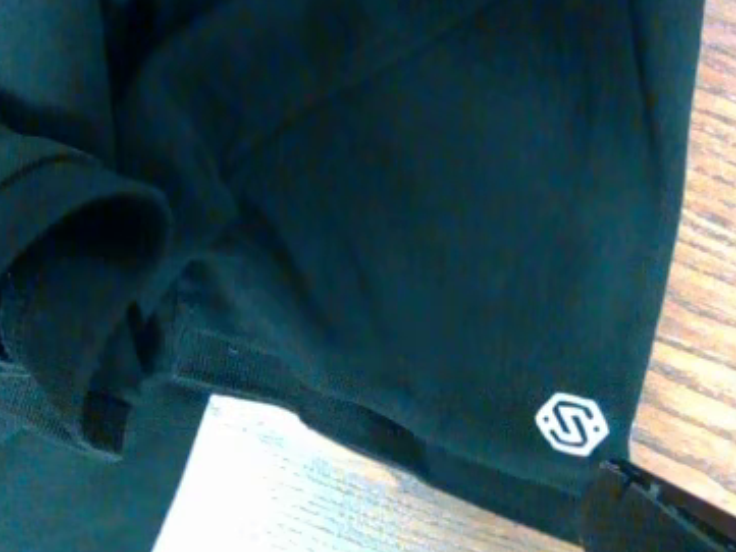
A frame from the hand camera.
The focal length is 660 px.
If the camera pans left, does the logo leave the frame later or earlier than whatever is at the centre right now? -> earlier
Does the right side of the frame lie nearer to the logo than the left side does? -> yes
